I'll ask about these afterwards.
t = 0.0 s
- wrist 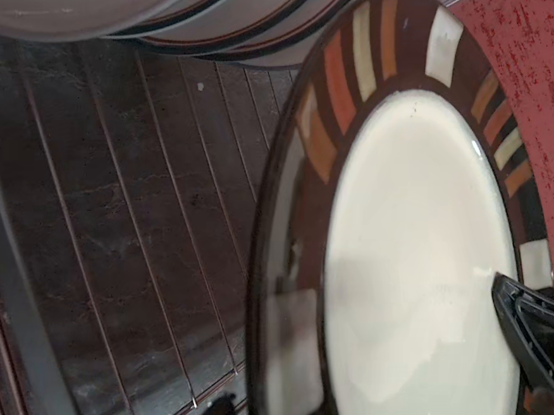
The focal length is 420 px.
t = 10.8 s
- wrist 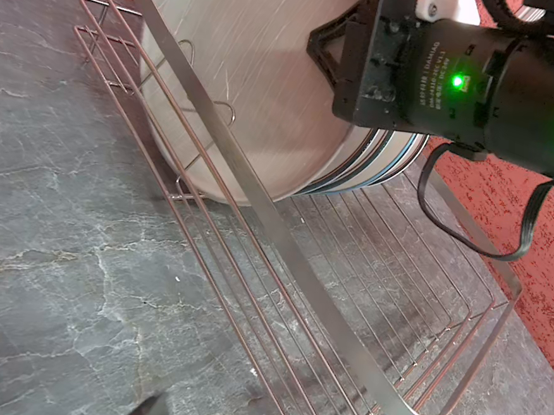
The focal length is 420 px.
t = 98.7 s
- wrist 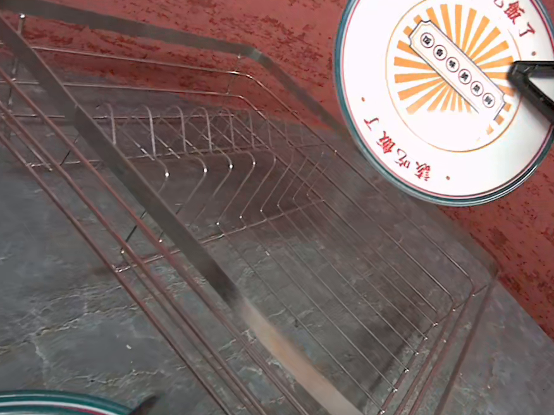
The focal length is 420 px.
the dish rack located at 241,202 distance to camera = 50.9 cm
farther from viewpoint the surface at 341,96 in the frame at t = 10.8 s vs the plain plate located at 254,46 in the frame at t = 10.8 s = The plain plate located at 254,46 in the frame at t = 10.8 s
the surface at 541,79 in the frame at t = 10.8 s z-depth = 14.4 cm
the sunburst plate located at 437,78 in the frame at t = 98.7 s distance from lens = 29.1 cm
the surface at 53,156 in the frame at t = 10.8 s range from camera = 33.5 cm
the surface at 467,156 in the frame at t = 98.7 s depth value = 29.1 cm
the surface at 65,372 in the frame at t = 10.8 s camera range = 25.5 cm
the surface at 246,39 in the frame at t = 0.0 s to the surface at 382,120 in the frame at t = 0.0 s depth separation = 7.0 cm
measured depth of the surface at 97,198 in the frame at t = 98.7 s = 41.5 cm
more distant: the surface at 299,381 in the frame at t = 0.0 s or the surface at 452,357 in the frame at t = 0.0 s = The surface at 452,357 in the frame at t = 0.0 s
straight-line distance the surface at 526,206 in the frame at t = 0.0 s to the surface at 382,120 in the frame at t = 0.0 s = 13.9 cm
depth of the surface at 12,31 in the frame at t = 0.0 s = 18.1 cm
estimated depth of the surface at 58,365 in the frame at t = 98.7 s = 29.8 cm
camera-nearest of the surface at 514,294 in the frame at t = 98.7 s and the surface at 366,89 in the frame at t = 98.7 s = The surface at 366,89 in the frame at t = 98.7 s
